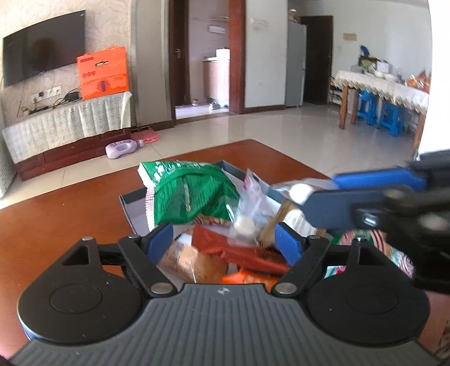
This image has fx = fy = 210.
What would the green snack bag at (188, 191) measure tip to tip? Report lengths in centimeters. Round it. 10 cm.
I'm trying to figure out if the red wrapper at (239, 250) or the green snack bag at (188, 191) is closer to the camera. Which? The red wrapper.
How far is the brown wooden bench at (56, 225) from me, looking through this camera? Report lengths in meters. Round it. 0.25 m.
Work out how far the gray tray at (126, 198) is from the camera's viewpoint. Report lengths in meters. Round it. 0.25 m.
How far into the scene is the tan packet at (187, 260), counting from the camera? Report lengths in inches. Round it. 7 in.
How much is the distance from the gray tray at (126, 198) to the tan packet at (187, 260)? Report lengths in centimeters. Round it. 13 cm.
